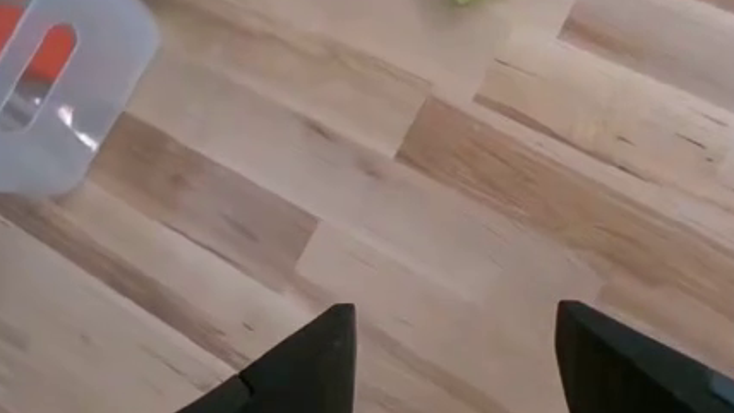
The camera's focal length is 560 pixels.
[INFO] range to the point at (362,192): 287 mm.
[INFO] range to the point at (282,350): 83 mm.
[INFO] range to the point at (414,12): 296 mm.
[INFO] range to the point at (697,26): 257 mm.
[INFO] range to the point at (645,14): 264 mm.
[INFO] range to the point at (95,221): 325 mm.
